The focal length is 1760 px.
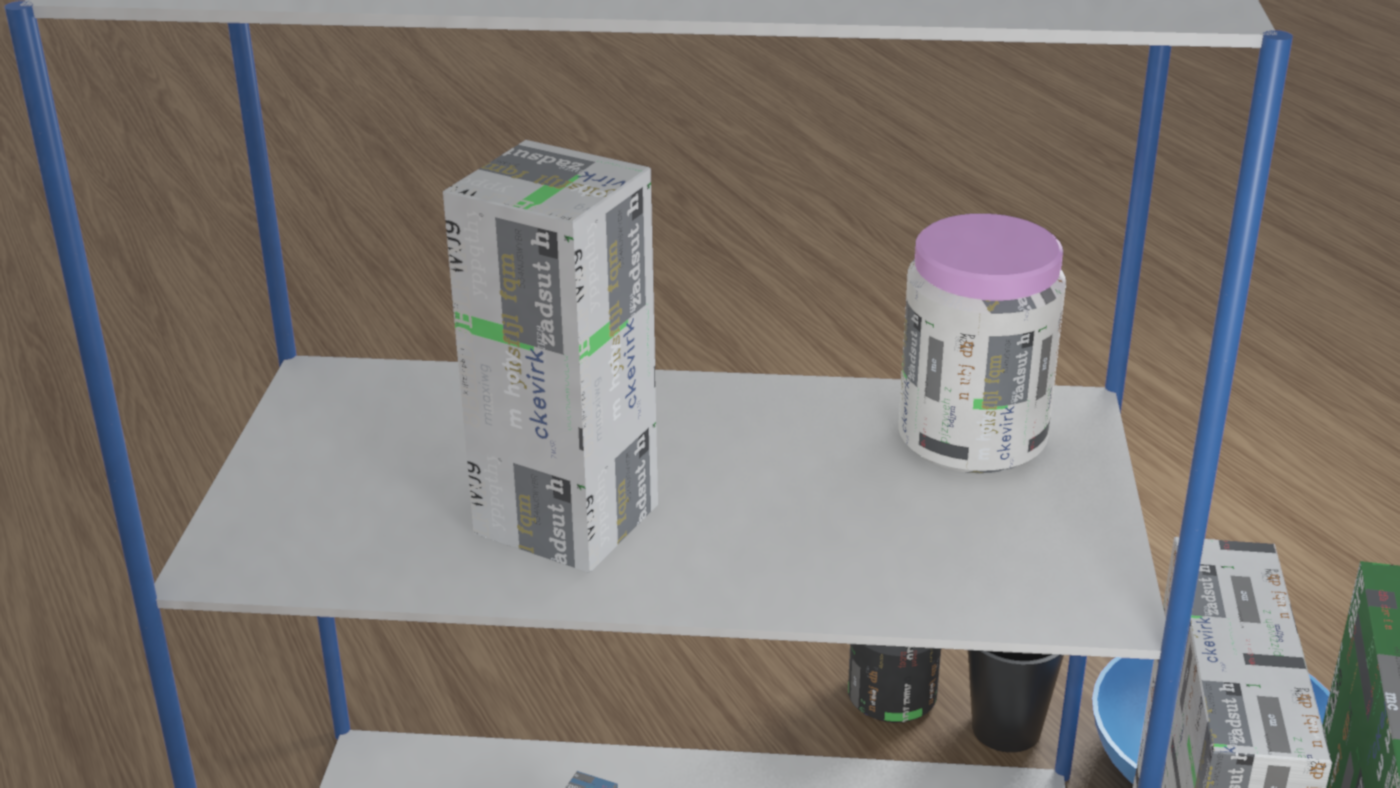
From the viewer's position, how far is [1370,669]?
0.921 meters

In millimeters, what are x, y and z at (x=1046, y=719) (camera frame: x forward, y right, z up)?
(1266, 250, -235)

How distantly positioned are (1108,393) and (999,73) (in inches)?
55.01

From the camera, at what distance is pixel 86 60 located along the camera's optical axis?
7.982 ft

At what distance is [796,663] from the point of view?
1.321 metres

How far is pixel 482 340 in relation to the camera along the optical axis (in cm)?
86.0

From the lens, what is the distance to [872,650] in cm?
123.0

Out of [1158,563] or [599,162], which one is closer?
[599,162]

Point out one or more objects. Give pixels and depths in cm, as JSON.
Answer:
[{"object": "jar", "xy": [981, 342], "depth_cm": 92.7}]

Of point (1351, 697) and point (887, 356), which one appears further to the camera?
point (887, 356)

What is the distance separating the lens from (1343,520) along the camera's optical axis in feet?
4.841

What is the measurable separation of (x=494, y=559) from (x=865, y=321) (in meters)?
0.922

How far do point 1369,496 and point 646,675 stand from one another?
656 mm

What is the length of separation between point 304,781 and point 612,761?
0.214 m

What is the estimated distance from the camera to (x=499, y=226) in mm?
820

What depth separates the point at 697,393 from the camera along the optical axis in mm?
1052

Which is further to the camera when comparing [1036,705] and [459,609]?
[1036,705]

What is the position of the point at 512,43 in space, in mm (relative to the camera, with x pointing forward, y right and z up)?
(2481, -265, 495)
